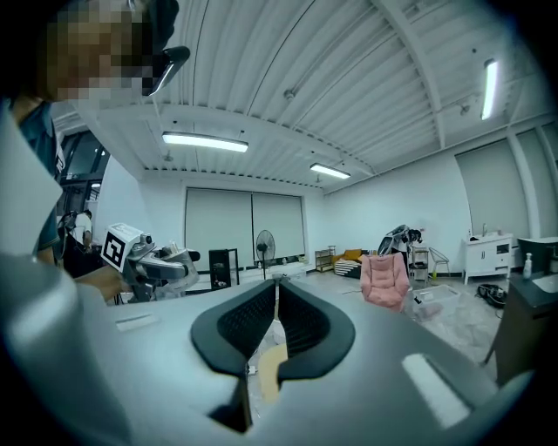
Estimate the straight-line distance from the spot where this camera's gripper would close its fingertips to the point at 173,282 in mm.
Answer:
205

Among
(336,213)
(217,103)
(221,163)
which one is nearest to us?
(217,103)

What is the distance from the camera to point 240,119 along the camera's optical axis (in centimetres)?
148.3

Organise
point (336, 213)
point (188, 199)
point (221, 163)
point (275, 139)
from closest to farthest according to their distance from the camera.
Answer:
point (275, 139), point (221, 163), point (188, 199), point (336, 213)

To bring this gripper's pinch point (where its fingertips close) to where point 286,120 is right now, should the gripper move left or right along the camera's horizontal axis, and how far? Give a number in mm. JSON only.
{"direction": "right", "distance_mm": 115}

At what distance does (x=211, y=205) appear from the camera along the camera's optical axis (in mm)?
3222

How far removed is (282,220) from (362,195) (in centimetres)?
261.6

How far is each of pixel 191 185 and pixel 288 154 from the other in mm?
2462

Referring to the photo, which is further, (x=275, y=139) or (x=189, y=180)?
(x=189, y=180)

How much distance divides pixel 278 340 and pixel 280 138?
271.3 centimetres

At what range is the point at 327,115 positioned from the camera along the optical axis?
1.557 meters

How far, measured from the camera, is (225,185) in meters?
3.299

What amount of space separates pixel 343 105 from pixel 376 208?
9.590ft

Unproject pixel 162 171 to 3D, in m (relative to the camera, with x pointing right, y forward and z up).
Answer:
(-2.826, 2.476, 1.169)

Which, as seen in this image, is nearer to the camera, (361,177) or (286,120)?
(286,120)

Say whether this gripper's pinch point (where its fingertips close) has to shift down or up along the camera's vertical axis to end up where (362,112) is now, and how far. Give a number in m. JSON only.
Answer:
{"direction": "up", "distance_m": 1.617}

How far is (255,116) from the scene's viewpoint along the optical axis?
61.44 inches

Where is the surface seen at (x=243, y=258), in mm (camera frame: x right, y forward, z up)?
(-958, 3425, -1060)

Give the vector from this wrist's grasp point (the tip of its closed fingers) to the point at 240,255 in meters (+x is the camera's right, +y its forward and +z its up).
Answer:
(-1.036, 3.285, -0.927)

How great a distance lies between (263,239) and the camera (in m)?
2.916

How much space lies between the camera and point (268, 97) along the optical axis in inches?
49.96

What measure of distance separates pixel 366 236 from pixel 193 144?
451.5cm

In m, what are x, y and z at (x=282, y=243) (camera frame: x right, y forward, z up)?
(0.091, 3.993, -0.745)

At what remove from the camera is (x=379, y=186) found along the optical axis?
10.251 feet

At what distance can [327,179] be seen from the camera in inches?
157.03

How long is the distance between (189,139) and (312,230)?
4.018m

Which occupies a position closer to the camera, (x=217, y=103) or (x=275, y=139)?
(x=217, y=103)
